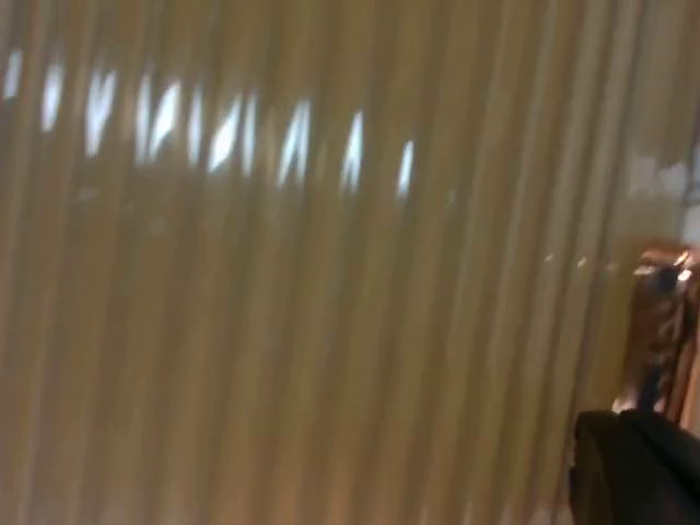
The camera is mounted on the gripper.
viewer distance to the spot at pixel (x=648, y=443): 10.3cm.
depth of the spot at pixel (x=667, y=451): 10.1cm.
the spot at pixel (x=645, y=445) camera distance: 10.2cm.
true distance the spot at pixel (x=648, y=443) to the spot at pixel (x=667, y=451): 0.3cm.
